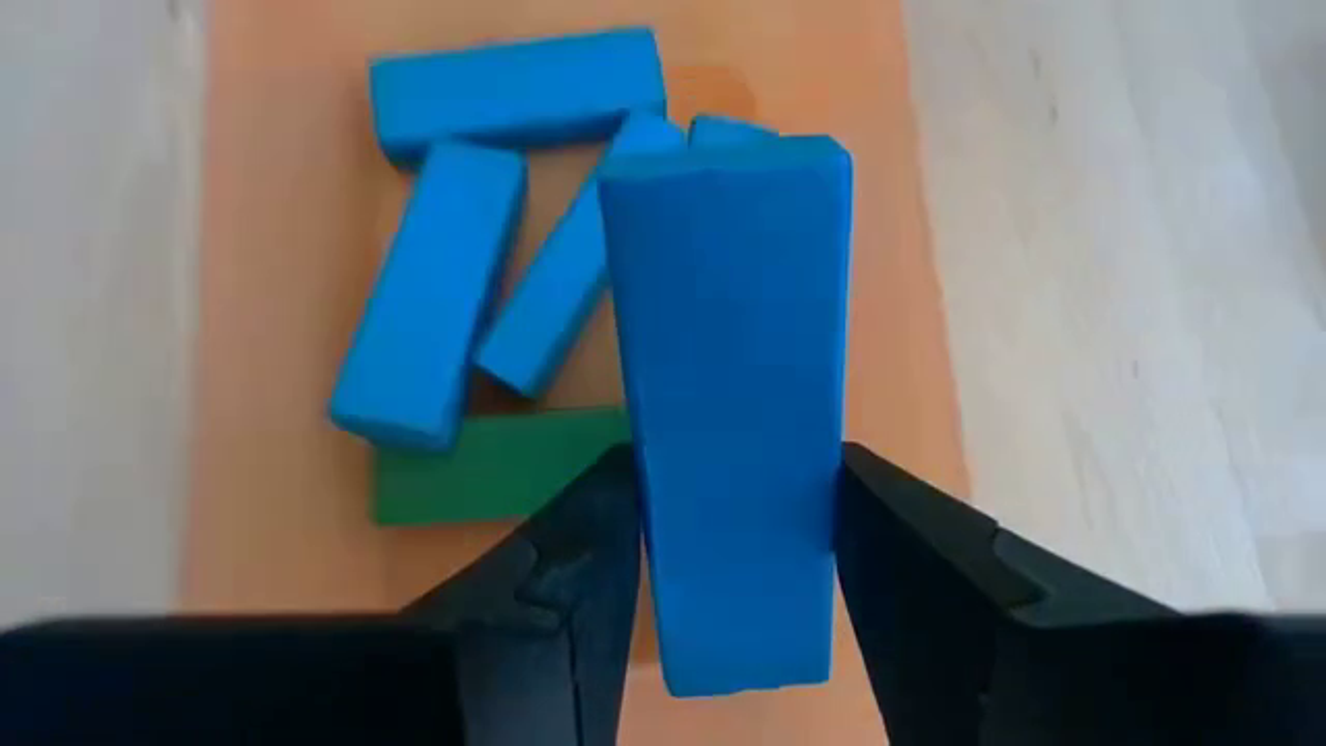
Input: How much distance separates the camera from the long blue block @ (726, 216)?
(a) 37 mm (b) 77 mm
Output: b
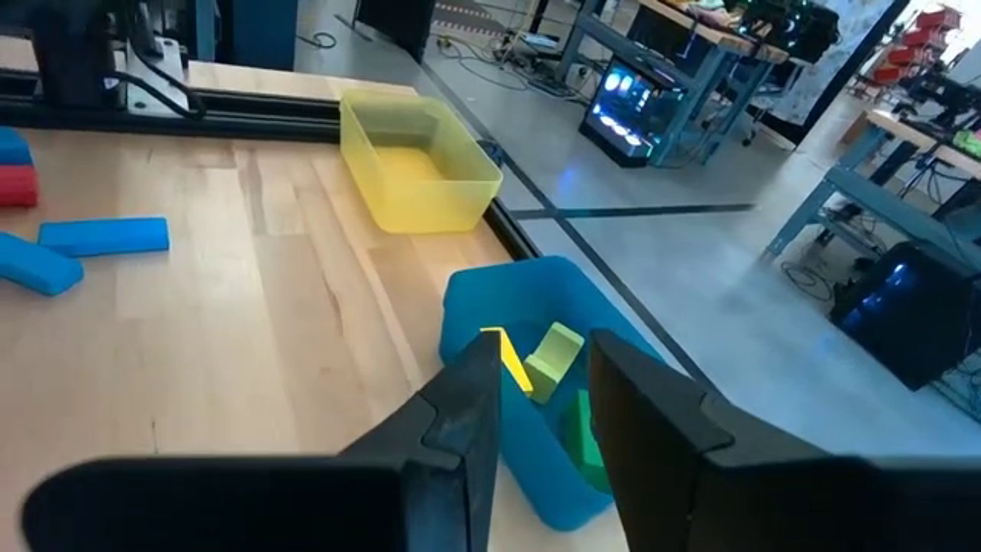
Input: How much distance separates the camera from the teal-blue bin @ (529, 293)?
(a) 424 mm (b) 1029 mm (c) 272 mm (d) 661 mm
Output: a
